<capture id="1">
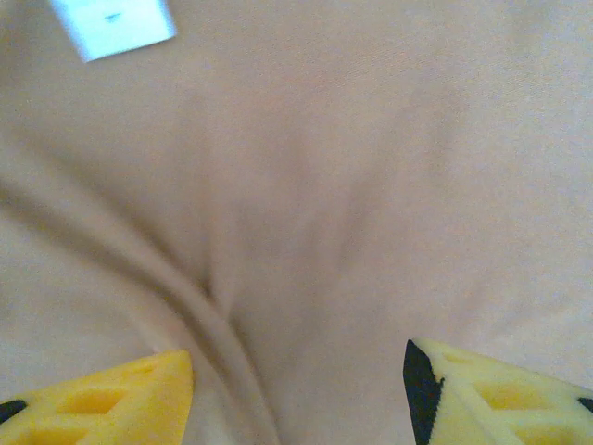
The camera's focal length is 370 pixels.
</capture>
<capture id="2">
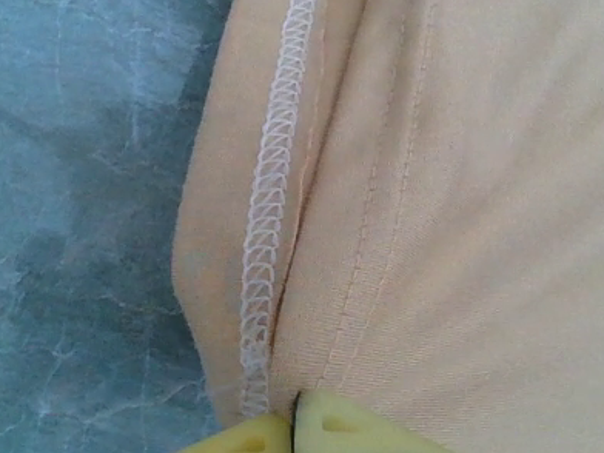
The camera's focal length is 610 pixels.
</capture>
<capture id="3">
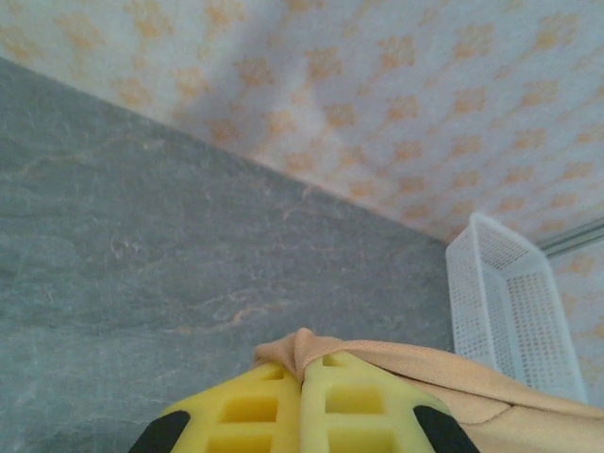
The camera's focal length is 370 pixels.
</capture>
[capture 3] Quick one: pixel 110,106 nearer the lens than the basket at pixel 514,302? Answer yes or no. yes
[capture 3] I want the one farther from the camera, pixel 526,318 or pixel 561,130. That would be pixel 526,318.
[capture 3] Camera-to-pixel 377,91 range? Approximately 52.6 centimetres.
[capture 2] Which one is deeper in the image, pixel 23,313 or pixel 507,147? Pixel 507,147 is the more distant one.
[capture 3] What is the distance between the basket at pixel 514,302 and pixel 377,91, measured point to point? Roughly 61.7 centimetres.
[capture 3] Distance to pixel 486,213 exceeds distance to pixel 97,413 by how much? 38.9 centimetres farther.
